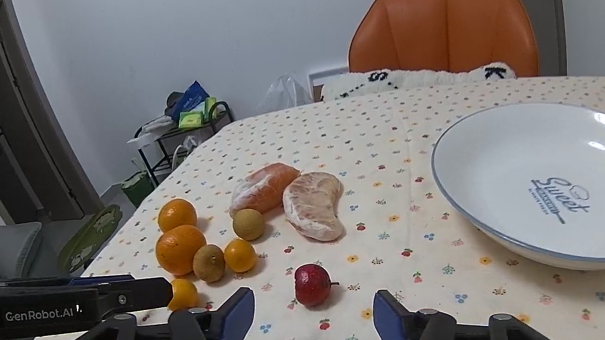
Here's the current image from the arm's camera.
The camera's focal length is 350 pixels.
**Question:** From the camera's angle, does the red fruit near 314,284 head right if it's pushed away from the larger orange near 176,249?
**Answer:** yes

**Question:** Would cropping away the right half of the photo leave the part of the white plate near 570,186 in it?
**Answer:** no

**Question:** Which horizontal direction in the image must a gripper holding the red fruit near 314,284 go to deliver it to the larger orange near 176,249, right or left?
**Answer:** left

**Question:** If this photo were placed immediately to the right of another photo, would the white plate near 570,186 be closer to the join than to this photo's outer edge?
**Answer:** no

